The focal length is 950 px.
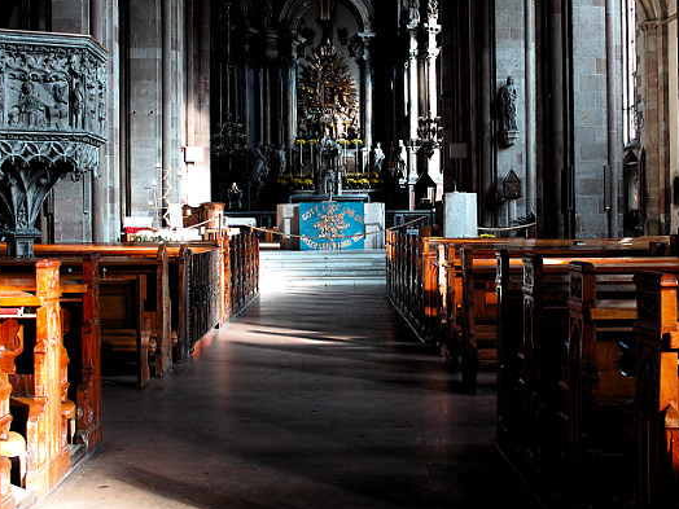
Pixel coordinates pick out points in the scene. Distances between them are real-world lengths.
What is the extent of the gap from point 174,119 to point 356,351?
1196 centimetres

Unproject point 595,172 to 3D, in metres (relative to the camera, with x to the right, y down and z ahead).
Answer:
(3.36, -1.08, 12.53)

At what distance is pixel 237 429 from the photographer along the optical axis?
5.68 m

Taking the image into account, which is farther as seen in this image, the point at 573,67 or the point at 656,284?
the point at 573,67

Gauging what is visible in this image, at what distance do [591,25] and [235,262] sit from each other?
225 inches

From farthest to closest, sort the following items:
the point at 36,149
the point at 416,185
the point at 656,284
the point at 416,185 → the point at 36,149 → the point at 656,284

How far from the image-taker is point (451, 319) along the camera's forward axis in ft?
27.2

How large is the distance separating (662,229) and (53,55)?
61.0 ft

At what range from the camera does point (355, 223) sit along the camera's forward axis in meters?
22.2

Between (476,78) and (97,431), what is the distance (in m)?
15.3

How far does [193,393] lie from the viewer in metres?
6.89

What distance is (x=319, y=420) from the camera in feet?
19.3

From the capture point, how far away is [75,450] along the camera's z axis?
495cm

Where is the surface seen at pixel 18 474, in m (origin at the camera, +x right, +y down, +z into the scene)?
(-1.43, 0.98, 4.26)

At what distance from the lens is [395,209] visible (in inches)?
1179

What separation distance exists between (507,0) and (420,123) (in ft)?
40.3

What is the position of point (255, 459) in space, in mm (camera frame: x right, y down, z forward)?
(-435, 1060, 4977)

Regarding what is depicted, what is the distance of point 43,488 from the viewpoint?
4.31 m

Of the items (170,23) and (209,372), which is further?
(170,23)

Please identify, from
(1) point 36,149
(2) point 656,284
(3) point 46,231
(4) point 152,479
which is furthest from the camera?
(3) point 46,231

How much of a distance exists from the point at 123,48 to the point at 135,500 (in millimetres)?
16208

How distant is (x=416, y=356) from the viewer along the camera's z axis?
28.0 ft
